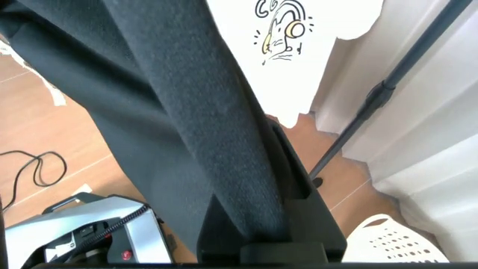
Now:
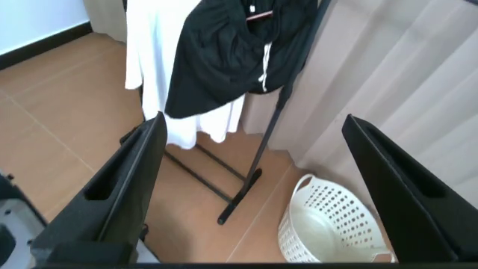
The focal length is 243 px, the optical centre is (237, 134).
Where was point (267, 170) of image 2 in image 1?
[331, 182]
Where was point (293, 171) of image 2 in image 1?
[367, 192]
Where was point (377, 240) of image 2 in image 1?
out of view
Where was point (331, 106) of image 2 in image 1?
[454, 126]
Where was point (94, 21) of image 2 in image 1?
out of view
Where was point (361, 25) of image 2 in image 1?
out of view
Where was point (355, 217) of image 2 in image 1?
out of view
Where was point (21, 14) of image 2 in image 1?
out of view
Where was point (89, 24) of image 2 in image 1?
out of view
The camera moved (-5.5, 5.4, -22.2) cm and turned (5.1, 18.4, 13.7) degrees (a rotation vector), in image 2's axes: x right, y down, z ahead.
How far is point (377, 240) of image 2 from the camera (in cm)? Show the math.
In image 1: out of view, so can't triangulate
Estimated depth ≈ 111.3 cm
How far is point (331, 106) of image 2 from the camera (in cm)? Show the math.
In image 1: (454, 126)
Lens distortion: small
With the camera's turn undone = (454, 126) rotated by (-5.1, -18.4, -13.7) degrees = (338, 114)
Disparity in y = 114 - 106 = 8 px, too small to triangulate
Estimated depth ≈ 117.2 cm
